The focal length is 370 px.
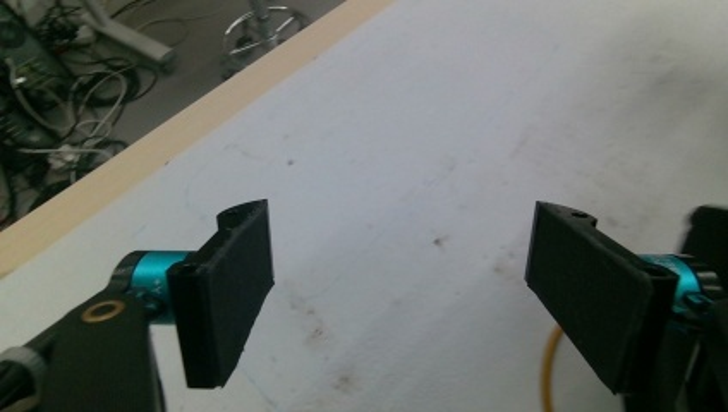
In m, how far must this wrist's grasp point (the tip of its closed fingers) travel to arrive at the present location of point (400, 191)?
0.22

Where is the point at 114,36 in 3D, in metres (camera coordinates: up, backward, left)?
(0.635, -1.384, 0.937)

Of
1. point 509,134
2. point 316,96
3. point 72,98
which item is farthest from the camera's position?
point 72,98

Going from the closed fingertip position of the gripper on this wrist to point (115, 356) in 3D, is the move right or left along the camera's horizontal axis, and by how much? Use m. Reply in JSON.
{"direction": "left", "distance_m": 0.045}

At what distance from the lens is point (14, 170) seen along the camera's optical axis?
111.0cm

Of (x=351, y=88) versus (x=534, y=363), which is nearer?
(x=534, y=363)

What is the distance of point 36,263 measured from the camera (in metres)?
0.31

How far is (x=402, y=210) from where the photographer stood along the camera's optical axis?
0.32m

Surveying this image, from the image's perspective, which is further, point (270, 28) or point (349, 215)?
point (270, 28)

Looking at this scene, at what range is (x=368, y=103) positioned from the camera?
15.25 inches

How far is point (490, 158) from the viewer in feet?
1.13

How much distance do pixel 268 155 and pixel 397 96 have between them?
0.479 feet

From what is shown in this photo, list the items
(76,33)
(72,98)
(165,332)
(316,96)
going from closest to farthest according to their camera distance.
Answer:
(165,332) < (316,96) < (72,98) < (76,33)

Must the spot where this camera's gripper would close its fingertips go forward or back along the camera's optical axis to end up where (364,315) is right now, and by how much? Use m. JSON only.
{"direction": "forward", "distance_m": 0.165}

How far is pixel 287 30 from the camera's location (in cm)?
132.7

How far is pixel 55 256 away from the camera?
31.5 centimetres

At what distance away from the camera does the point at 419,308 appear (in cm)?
27.9

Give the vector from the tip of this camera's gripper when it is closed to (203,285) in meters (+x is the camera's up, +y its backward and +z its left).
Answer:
(-0.007, 0.044, 0.040)

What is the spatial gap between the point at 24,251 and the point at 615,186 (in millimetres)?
532

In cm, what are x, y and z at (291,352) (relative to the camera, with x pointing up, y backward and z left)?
(-10.5, -26.7, 5.3)

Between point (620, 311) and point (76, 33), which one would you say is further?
point (76, 33)

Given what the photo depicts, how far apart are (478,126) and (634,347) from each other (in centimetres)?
31.9

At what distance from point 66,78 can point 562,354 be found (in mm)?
1624

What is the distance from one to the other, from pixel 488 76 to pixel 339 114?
0.545ft

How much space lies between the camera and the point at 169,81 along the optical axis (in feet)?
4.32

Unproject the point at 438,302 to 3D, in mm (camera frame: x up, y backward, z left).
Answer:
(-73, -280, -56)

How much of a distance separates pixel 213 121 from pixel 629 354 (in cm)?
41.3
